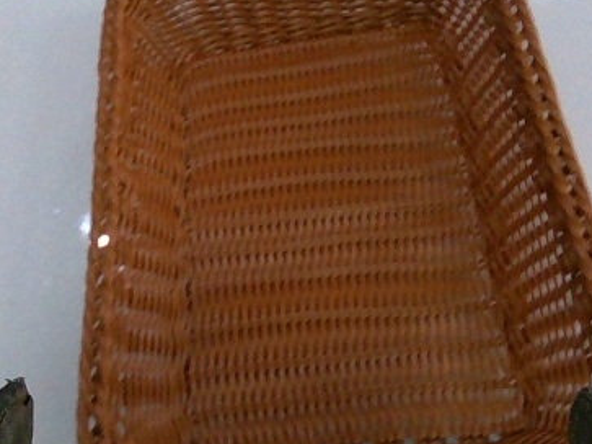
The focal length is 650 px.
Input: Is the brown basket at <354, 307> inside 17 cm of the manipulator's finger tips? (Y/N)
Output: N
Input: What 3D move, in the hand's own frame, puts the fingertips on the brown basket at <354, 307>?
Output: 5.0 cm to the right, 13.2 cm down and 22.1 cm forward
